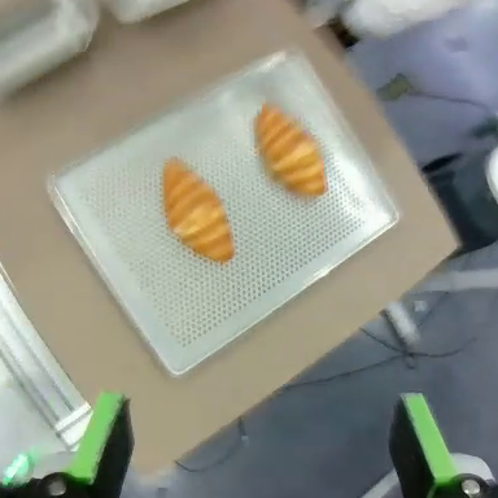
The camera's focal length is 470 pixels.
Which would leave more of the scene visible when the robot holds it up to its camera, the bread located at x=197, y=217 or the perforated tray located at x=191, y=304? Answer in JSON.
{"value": "the bread"}

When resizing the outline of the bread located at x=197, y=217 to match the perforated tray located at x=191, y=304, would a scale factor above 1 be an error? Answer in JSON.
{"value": "no"}

